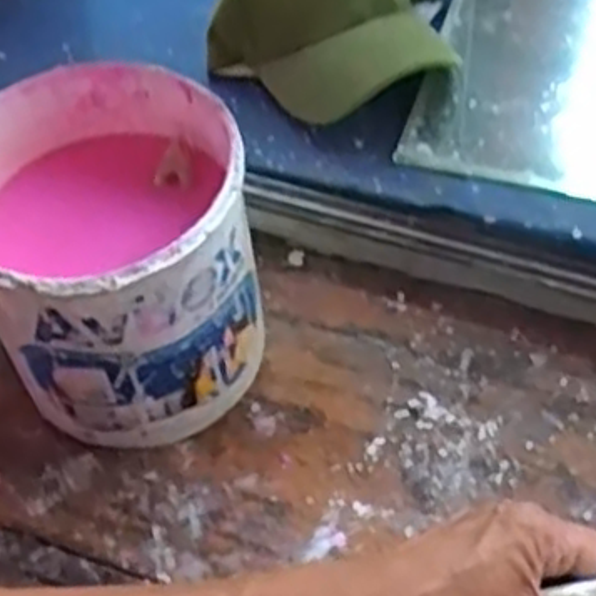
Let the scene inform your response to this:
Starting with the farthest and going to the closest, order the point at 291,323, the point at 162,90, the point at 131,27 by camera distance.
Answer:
the point at 131,27 > the point at 291,323 > the point at 162,90

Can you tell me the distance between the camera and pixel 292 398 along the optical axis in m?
0.725

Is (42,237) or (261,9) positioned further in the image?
(261,9)

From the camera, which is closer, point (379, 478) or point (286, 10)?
point (379, 478)

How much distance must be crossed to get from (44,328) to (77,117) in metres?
0.164

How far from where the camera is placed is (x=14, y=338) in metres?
0.617

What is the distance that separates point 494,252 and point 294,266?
0.160 metres

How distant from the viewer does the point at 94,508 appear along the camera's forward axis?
2.237ft

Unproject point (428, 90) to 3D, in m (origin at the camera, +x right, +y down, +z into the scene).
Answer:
(0.108, -0.172, 0.843)

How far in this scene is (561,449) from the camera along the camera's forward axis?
68.5 centimetres

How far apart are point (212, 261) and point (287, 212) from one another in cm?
18.5

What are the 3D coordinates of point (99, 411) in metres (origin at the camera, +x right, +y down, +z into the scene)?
(-0.131, 0.075, 0.674)

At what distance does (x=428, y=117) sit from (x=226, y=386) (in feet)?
0.950

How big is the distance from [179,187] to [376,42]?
231 millimetres

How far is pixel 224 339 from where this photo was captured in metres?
0.665

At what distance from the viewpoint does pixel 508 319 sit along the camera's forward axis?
0.761 meters

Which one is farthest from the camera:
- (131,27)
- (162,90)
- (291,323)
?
(131,27)

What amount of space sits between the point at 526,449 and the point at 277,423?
6.81 inches

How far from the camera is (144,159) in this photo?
689mm

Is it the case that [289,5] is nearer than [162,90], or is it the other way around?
[162,90]

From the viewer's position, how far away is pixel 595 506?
0.652 metres

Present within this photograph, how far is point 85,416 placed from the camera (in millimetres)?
684

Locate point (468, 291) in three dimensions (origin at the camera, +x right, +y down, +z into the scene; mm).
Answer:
(128, -5, 760)
